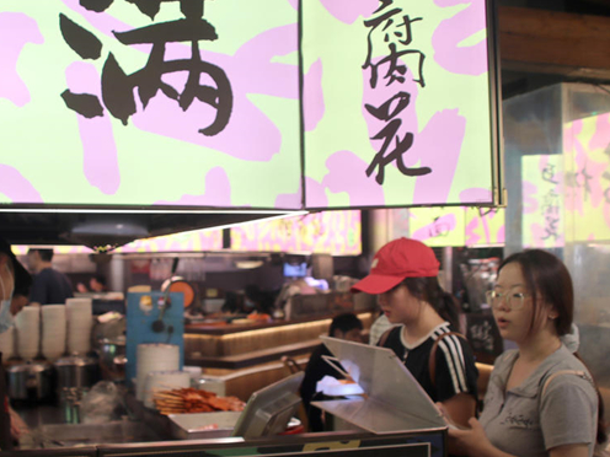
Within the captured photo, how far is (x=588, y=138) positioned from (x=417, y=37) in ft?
10.1

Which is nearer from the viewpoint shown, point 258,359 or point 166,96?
point 166,96

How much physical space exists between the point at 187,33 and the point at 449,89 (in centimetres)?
80

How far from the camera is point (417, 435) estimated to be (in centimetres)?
172

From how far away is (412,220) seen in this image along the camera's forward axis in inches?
265

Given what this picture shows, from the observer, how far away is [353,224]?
9963 mm

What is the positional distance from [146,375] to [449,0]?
2.82 meters

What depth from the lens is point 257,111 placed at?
1.49 m

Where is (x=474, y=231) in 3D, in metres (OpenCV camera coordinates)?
(1.63, 0.03, 6.06)

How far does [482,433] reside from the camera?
6.51 ft

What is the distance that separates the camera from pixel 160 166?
54.6 inches

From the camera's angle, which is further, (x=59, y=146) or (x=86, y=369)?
(x=86, y=369)

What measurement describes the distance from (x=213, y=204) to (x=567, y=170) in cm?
360

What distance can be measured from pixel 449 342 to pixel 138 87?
1.80 m

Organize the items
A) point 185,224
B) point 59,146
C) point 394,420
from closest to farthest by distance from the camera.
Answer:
point 59,146 < point 394,420 < point 185,224

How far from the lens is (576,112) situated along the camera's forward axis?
449 centimetres

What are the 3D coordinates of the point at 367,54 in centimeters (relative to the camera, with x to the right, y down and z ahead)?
(18, -52, 183)

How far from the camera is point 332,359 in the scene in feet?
10.5

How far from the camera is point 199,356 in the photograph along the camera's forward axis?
667 centimetres

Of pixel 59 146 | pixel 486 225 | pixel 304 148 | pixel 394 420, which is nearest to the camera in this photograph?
pixel 59 146

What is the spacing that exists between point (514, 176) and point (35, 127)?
12.9 feet

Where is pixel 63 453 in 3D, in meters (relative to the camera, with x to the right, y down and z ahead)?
(-0.59, 0.55, 1.41)

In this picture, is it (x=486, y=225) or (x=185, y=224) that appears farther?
(x=486, y=225)
